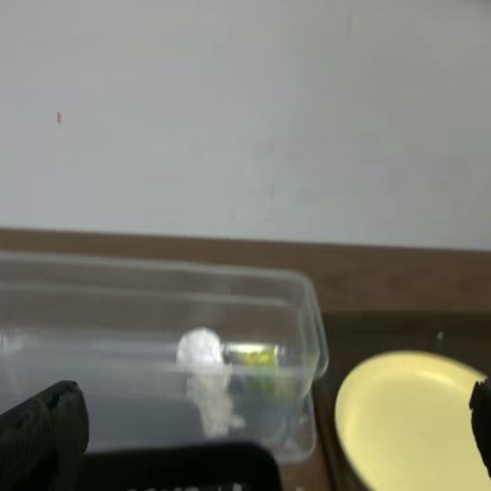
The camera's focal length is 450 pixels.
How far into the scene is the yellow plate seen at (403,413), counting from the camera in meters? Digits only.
0.414
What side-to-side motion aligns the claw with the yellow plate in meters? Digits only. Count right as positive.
0.118
